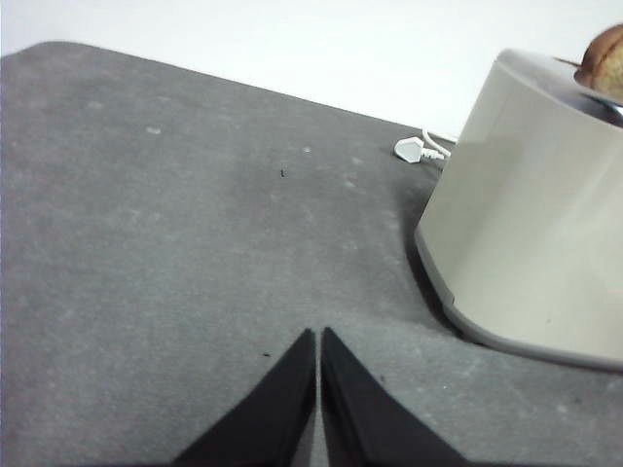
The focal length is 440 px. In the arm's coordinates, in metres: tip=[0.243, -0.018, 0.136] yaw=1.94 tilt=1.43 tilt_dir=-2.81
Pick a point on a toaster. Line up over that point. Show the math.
Toaster: at (531, 215)
Where the gripper would land: below the image
Error right in the image ≈ 0.130 m
Error up in the image ≈ 0.145 m
Image right, in the arm's axes = (cos(yaw), sin(yaw)) = (cos(1.94), sin(1.94)) = (-0.361, 0.933)
Image up, in the arm's axes = (-sin(yaw), cos(yaw)) = (-0.933, -0.361)
Move = error right * image right + error up * image up = 0.130 * (-0.361, 0.933) + 0.145 * (-0.933, -0.361) = (-0.182, 0.069) m
Goal = tip + move = (0.243, -0.018) + (-0.182, 0.069) = (0.061, 0.051) m
Distance to move = sqrt((-0.182)^2 + 0.069^2) = 0.195 m
Lined up before the move (within 0.02 m)? 0.195 >= 0.02, so no
